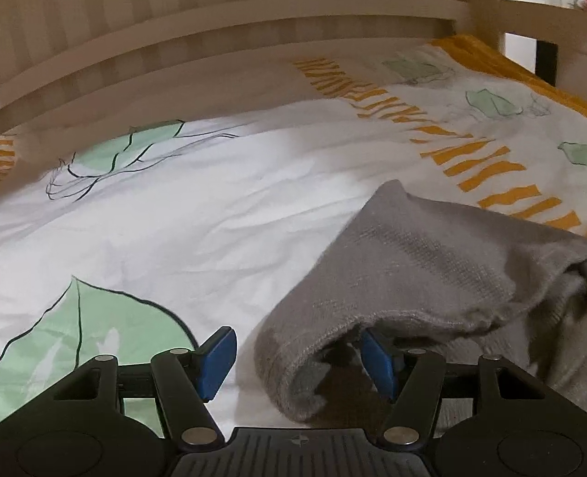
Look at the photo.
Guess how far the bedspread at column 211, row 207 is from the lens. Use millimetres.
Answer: 330 mm.
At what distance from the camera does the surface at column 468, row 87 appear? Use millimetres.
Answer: 588 mm.
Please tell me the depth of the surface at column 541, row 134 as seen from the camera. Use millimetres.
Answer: 397 mm.
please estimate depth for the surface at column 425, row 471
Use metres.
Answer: 0.047 m.
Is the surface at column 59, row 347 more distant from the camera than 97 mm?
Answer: Yes.
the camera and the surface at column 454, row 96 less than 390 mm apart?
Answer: No.
